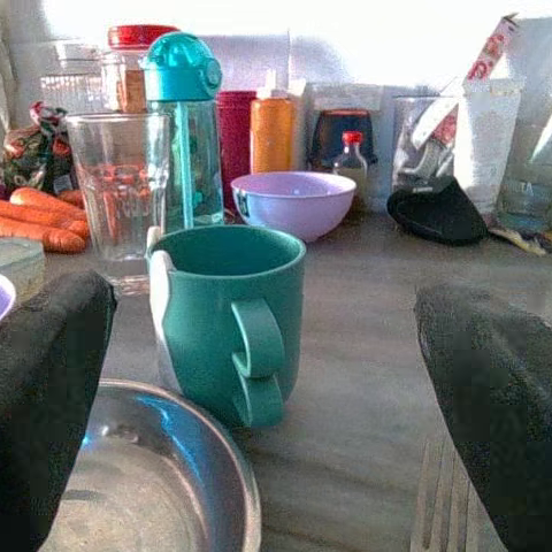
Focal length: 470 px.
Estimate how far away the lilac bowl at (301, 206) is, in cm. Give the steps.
True size ≈ 12.2 cm
Endpoints: (236, 206), (350, 206)
Apparent size = 350 − 236 = 114 px
Depth = focal length × true size ÷ apparent size = 470 × 12.2 ÷ 114 = 50.3 cm
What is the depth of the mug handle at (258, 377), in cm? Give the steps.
True size ≈ 5.3 cm
Endpoints: (257, 299), (260, 425)
Apparent size = √((260 − 257)² + (425 − 299)²) = 126 px
Depth = focal length × true size ÷ apparent size = 470 × 5.3 ÷ 126 = 19.8 cm
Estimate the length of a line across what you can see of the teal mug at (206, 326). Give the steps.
True size ≈ 7.1 cm
Endpoints: (154, 326), (300, 326)
Apparent size = 300 − 154 = 146 px
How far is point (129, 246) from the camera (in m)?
0.396
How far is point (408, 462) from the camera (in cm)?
21.6
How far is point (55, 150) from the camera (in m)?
0.666
